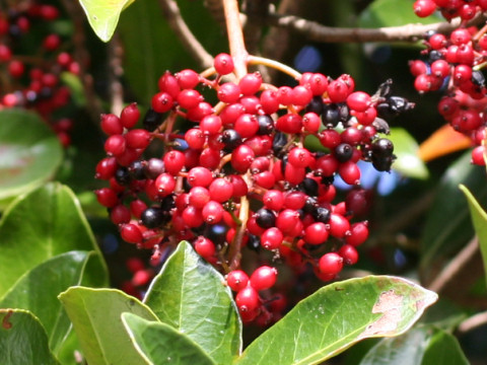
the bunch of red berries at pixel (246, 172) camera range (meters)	0.467
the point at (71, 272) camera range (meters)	0.506
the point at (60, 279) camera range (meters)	0.506
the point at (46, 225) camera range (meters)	0.551
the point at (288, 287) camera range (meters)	0.666
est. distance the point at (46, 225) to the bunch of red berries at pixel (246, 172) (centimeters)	12.3
